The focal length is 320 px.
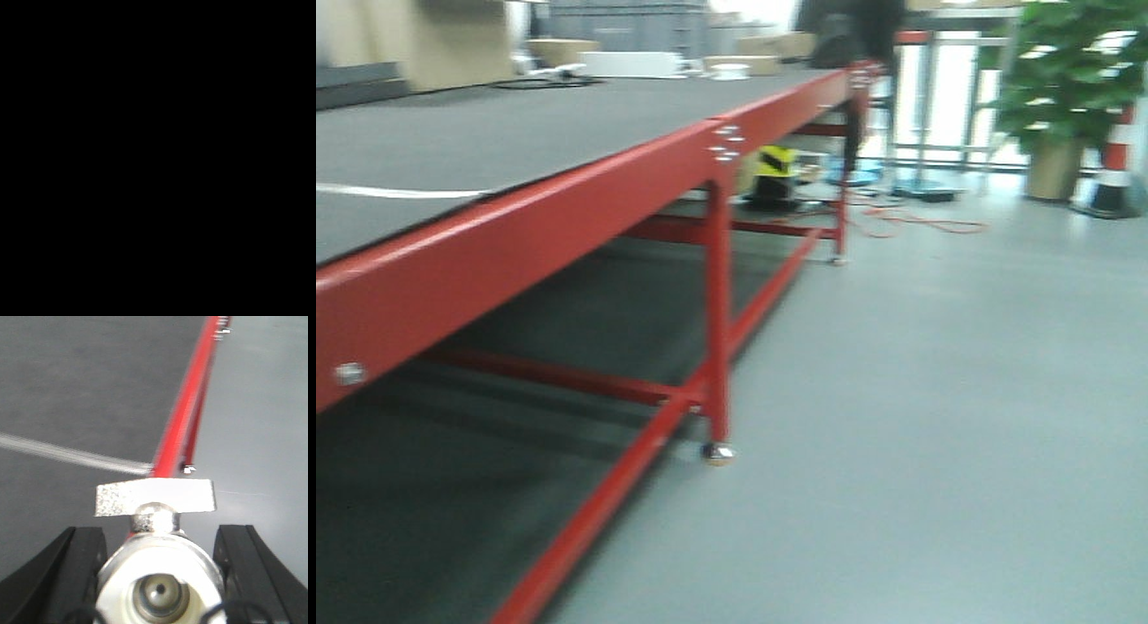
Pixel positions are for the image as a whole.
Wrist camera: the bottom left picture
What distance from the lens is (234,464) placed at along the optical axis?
5.032 feet

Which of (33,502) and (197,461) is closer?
(33,502)

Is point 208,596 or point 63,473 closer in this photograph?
point 208,596

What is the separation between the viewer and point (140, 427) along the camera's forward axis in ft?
2.12

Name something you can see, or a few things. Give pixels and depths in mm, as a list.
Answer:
- shiny metal valve [159,586]: 118 mm
- conveyor [54,380]: 728 mm
- red rail [182,431]: 644 mm
- flat metal handle [154,498]: 168 mm

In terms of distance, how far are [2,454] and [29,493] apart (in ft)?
0.36

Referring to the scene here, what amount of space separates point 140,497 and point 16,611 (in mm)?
91

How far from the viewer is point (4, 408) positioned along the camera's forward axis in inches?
26.66

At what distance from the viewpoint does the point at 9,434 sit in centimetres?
63.3

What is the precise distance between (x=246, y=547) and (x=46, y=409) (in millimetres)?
647

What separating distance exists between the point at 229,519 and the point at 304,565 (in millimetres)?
328

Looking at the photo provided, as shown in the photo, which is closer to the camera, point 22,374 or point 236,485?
point 22,374

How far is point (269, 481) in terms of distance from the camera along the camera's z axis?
1483 millimetres

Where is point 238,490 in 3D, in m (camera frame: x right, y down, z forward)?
(0.384, 0.095, 1.450)

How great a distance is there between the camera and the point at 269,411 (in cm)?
174.7

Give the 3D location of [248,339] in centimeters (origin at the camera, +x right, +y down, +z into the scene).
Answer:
(64.5, -89.7, 214.7)

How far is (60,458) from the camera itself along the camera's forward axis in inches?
23.59

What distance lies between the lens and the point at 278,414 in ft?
5.69
